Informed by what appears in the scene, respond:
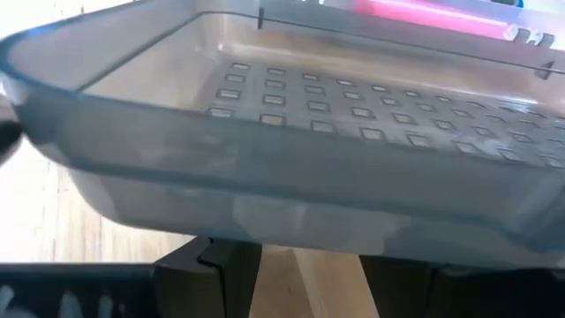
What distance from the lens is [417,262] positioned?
0.209 ft

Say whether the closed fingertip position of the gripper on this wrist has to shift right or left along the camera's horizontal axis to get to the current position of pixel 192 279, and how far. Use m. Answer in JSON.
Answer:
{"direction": "left", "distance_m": 0.025}

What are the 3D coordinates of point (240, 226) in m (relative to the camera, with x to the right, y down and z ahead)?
(-0.009, 0.014, 0.062)

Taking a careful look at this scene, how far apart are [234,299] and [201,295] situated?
0.02 meters

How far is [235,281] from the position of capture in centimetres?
6.6

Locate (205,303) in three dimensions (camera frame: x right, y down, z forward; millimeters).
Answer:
(-14, 24, 49)

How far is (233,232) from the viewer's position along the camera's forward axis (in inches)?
2.48

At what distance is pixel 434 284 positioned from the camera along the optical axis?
0.06m

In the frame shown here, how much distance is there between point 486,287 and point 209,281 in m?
0.05

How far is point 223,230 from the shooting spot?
62 millimetres

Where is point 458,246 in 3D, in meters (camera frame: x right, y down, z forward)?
(0.036, 0.017, 0.059)

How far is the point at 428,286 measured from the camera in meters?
0.06

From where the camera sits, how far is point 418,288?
6.3 centimetres

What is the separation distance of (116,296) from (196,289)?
0.01m

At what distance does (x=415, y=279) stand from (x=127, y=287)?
5.9 centimetres

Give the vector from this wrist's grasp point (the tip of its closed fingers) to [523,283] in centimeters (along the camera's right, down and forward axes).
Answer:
(2.3, -0.3, -7.1)

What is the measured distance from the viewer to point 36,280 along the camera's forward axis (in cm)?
3.4

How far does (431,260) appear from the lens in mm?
60
